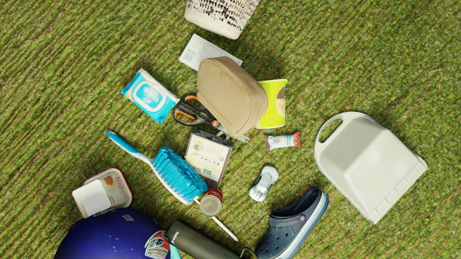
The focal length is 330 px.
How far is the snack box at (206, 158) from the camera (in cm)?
87.2
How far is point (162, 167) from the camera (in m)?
0.83
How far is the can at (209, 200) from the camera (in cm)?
84.3
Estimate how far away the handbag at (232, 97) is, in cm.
81.3
